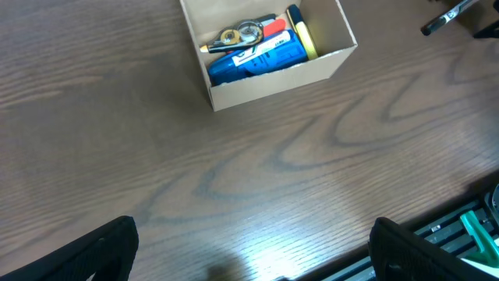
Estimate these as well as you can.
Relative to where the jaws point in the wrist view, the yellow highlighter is 2 inches up.
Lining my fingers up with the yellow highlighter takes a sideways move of 3 inches right.
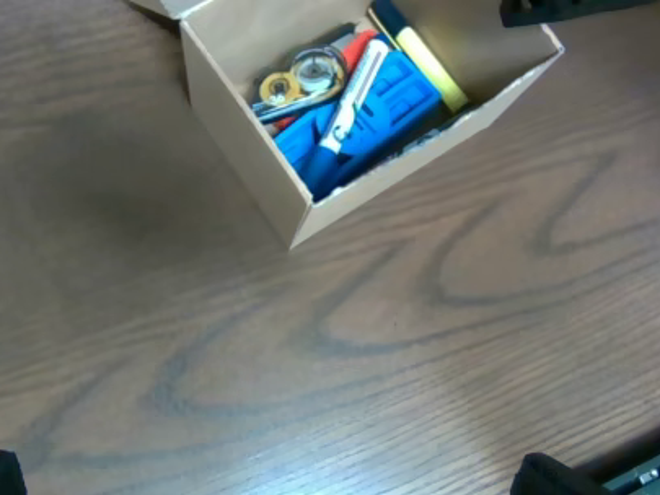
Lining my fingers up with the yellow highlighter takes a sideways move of 6 inches right.
